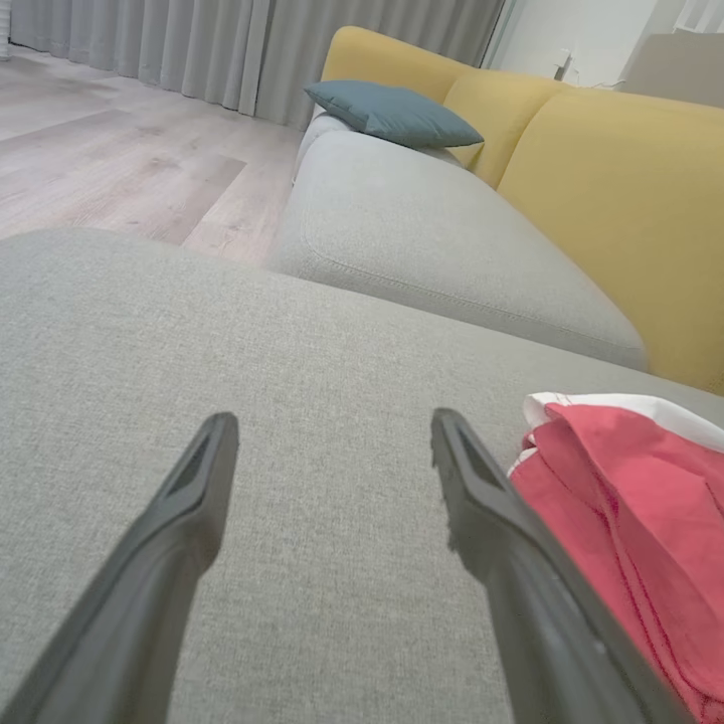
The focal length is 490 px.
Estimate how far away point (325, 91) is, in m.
1.706
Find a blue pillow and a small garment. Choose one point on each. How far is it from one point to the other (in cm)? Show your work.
Blue pillow: at (386, 112), depth ≈ 157.0 cm
Small garment: at (637, 479), depth ≈ 22.6 cm
Difference across the image ≈ 92.1 cm
Depth difference = 157.0 − 22.6 = 134.4 cm
Straight-line distance = √(difference across the image² + depth difference²) = √(92.1² + 134.4²) = 162.9 cm
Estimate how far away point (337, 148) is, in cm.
121.4
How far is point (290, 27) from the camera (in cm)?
316.6
